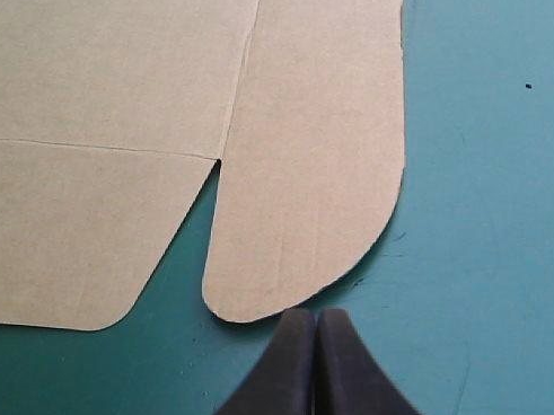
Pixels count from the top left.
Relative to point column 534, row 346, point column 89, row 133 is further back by 77 mm.
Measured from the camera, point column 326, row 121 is 310 mm away.
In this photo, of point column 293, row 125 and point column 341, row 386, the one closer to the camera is point column 341, row 386.
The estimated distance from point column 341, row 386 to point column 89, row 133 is 263 mm.
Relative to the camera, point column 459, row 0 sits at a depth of 354 mm.
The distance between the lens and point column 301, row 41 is 346 mm.
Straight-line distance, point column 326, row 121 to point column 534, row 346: 155 mm.
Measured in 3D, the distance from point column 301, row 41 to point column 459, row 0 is 107 mm.
